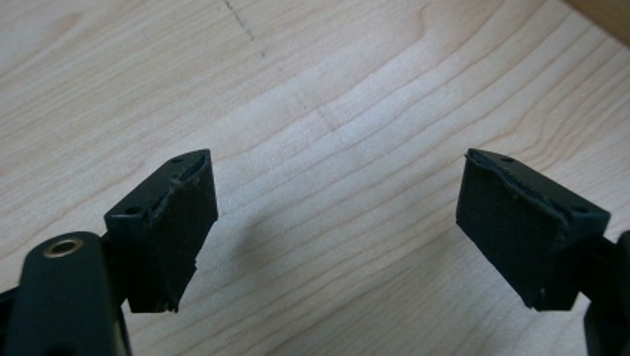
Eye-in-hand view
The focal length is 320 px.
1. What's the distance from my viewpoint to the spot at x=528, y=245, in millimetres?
74 millimetres
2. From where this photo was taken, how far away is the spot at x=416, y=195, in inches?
4.4 inches
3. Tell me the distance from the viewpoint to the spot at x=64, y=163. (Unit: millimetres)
125 millimetres
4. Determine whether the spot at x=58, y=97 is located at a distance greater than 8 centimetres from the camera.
yep
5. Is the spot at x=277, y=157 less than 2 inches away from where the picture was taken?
nope
